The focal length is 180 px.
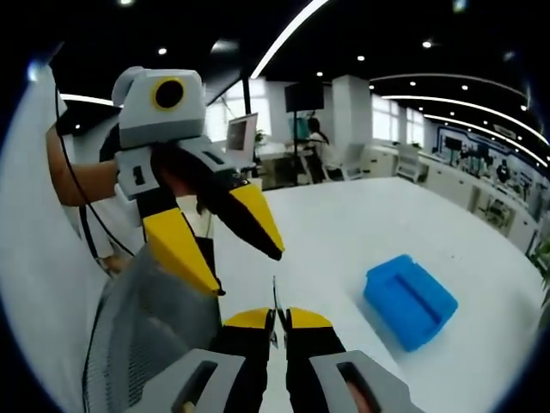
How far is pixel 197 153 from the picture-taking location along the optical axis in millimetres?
123

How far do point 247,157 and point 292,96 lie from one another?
1465mm

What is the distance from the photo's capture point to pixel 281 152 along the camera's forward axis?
6.983 ft

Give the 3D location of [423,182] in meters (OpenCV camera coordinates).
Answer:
(2.272, -0.593, 2.108)

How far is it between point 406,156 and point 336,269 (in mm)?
2982

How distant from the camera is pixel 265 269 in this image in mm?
376

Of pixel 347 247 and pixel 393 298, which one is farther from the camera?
pixel 347 247

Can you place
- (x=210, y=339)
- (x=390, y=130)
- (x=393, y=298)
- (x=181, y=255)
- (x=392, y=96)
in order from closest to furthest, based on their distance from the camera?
(x=181, y=255) → (x=210, y=339) → (x=393, y=298) → (x=392, y=96) → (x=390, y=130)

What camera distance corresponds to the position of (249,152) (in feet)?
2.51

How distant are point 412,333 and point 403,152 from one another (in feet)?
10.29

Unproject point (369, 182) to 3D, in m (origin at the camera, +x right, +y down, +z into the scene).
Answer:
(0.510, -0.209, 0.892)

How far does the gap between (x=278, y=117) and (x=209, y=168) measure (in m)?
4.80

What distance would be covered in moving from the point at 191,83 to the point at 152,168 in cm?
7.4

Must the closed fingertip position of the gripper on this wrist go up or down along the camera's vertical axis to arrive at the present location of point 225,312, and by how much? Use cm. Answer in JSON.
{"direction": "down", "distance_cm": 9.8}

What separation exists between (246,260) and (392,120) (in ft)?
20.34

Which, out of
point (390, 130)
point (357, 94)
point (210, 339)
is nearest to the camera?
point (210, 339)

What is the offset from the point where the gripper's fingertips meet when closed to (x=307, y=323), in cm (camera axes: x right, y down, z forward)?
(1.2, -0.8, -4.2)

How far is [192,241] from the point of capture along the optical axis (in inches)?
2.89

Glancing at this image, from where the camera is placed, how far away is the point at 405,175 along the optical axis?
7.852 feet

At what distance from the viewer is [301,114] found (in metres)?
1.82

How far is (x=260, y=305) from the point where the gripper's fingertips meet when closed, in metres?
0.19

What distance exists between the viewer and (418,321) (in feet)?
0.69

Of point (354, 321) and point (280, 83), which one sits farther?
point (280, 83)

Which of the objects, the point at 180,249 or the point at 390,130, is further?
the point at 390,130

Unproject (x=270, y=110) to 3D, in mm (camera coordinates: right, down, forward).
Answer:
(-168, -2803, 4020)

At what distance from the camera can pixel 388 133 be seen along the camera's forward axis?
438.2 cm

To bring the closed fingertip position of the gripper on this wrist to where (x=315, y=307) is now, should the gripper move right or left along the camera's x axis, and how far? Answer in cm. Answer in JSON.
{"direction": "right", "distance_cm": 6.3}
